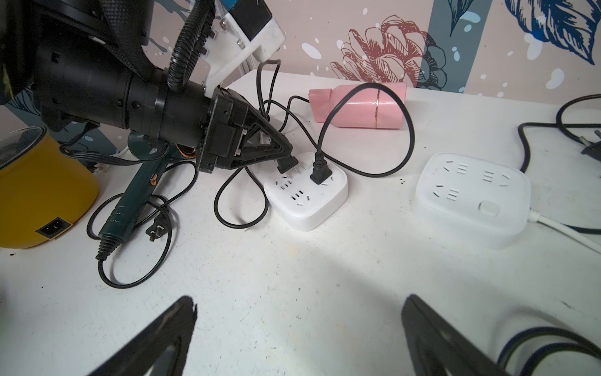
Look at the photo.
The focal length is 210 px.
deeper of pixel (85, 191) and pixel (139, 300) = pixel (85, 191)
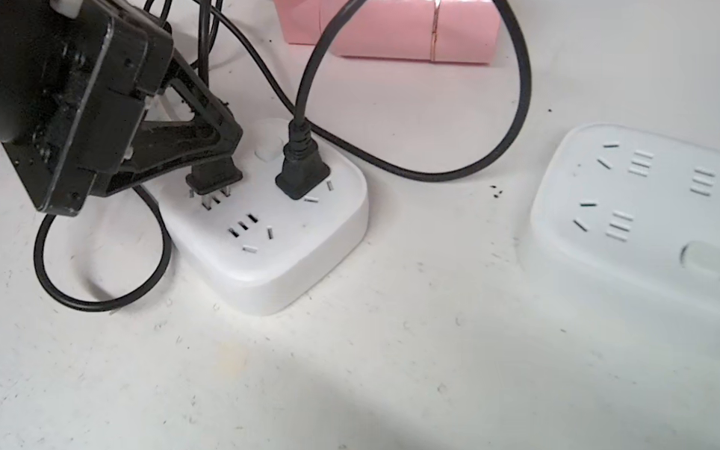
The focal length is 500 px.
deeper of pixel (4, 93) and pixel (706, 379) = pixel (706, 379)
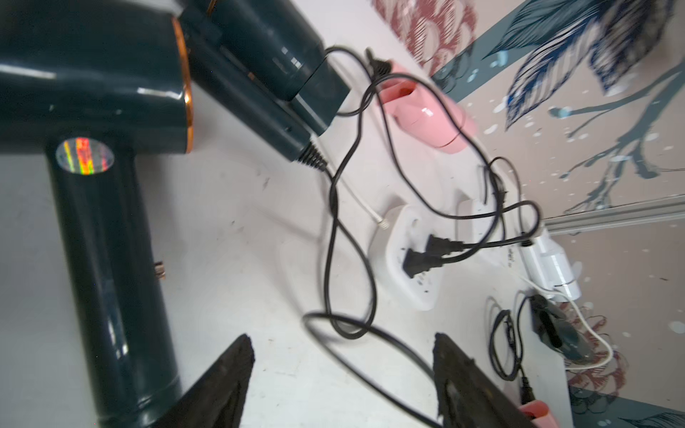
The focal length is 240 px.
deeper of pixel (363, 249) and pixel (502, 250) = pixel (502, 250)
